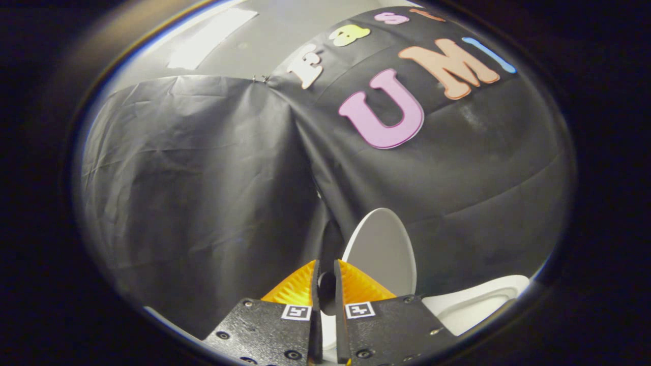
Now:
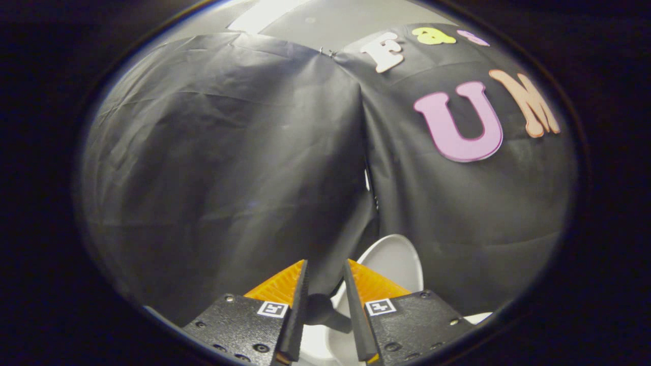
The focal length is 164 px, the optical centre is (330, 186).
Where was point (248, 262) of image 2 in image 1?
[236, 282]
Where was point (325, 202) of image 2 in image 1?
[281, 218]
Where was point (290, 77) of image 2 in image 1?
[228, 116]
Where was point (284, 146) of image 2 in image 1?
[235, 180]
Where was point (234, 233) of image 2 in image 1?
[217, 260]
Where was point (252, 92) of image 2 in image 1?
[199, 139]
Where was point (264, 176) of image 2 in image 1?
[225, 208]
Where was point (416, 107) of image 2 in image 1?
[340, 112]
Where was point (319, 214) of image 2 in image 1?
[279, 230]
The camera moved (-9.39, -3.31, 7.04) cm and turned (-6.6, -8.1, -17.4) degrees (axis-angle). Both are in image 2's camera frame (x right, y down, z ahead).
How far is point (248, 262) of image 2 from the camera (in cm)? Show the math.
Match in image 1: (236, 282)
Lens distortion: too large to triangulate
Depth by eye ≈ 34.7 cm
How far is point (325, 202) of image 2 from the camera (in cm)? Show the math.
Match in image 1: (281, 218)
Lens distortion: too large to triangulate
Depth by eye ≈ 48.0 cm
